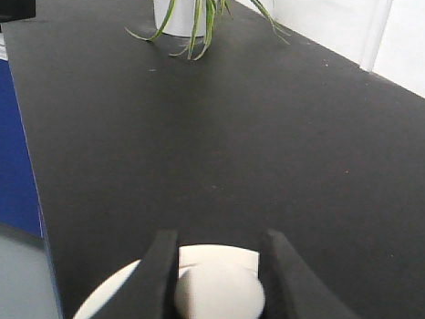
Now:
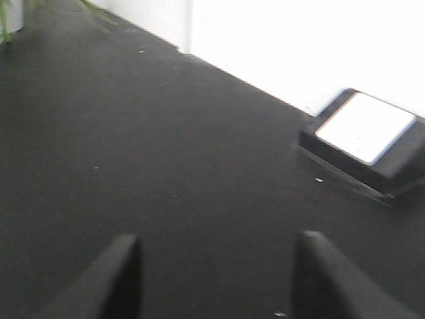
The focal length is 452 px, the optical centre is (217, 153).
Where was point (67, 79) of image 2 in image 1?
[272, 85]
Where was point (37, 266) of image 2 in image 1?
[330, 251]
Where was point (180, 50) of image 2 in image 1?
[361, 67]
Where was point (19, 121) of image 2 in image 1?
[250, 120]
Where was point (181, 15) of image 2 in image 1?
[370, 34]
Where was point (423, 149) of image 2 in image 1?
out of view
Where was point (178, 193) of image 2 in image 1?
[417, 205]
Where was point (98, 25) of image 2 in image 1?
[273, 35]
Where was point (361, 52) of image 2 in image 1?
out of view
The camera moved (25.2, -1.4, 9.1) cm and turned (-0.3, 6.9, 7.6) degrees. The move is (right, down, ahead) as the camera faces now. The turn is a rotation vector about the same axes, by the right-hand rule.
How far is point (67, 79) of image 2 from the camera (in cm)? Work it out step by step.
Same point in image 1: (272, 85)
Lens distortion: small
Corrected for the turn = (272, 85) rotated by (0.3, -6.9, -7.6) degrees = (208, 80)
Disparity in x = 208 - 67 = 141 px
Pixels from centre = 208 - 217 = -9 px
Depth = (focal length * move right - pixels from centre * move ahead) / disparity = (452 * 25.2 - (-9) * 9.1) / 141 = (11390.4 - (-81.9)) / 141 = 11472.3 / 141 = 81.4 cm
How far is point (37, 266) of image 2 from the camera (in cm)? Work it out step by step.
Same point in image 1: (330, 251)
Lens distortion: small
Corrected for the turn = (330, 251) rotated by (0.3, -6.9, -7.6) degrees = (285, 234)
Disparity in x = 285 - 37 = 248 px
Pixels from centre = 285 - 217 = 68 px
Depth = (focal length * move right - pixels from centre * move ahead) / disparity = (452 * 25.2 - 68 * 9.1) / 248 = (11390.4 - 618.8) / 248 = 10771.6 / 248 = 43.4 cm
